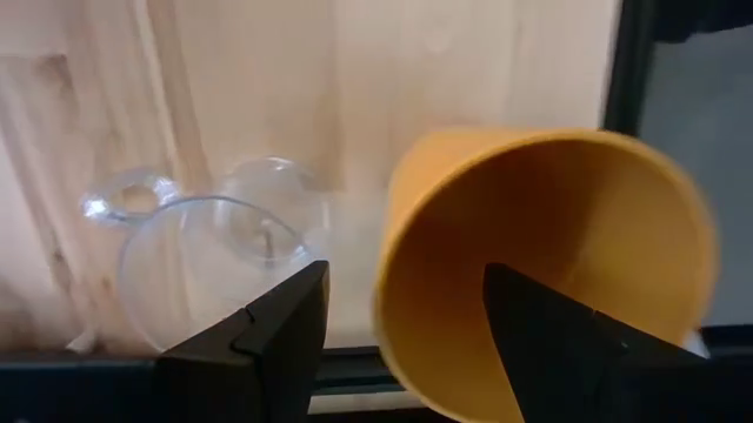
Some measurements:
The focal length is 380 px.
the handle axial distance ahead of gripper ... 99 mm.
